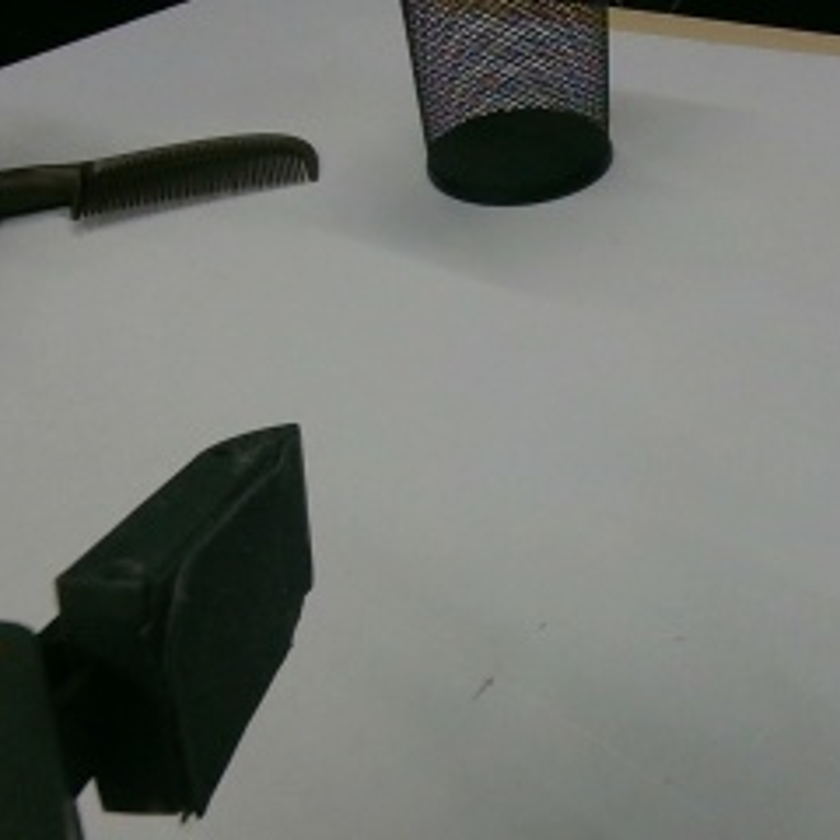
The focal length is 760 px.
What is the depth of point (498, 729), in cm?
15.9
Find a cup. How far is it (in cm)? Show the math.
Position in the image: (505, 85)
Endpoints: (416, 104), (605, 99)
Apparent span = √((605 − 416)² + (104 − 99)²) = 189 px
True span ≈ 7.6 cm
Distance from the camera = focal length × true span ÷ apparent span = 760 × 7.6 ÷ 189 = 30.6 cm
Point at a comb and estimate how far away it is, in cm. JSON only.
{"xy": [194, 169], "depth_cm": 34.5}
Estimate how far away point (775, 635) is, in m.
0.17
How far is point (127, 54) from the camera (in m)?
0.49
